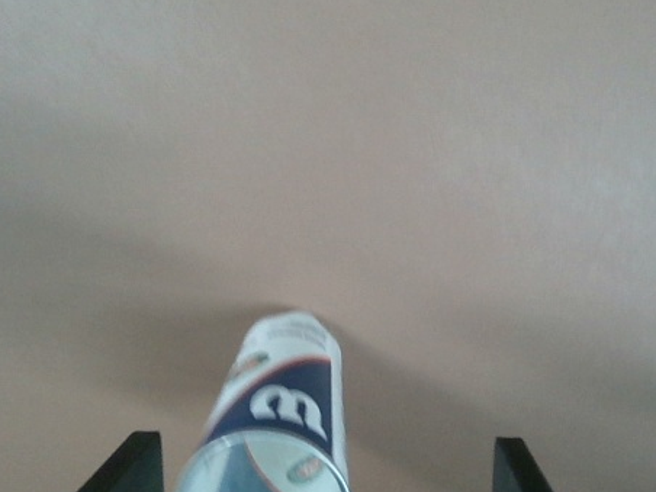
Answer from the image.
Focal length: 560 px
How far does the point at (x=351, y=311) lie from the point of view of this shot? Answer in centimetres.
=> 43.4
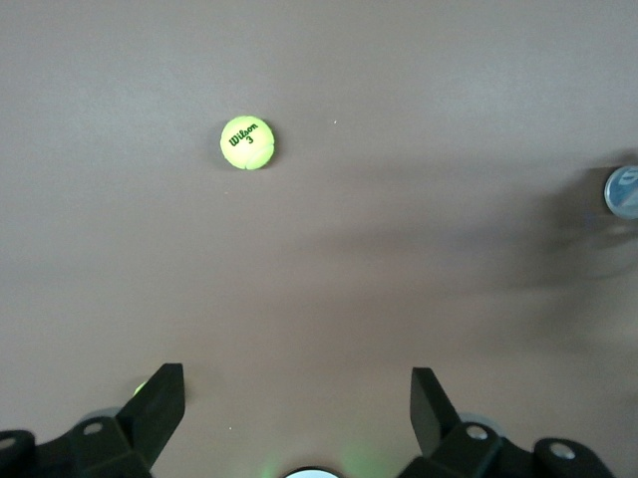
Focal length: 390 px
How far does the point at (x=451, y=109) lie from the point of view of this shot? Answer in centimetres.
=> 54.4
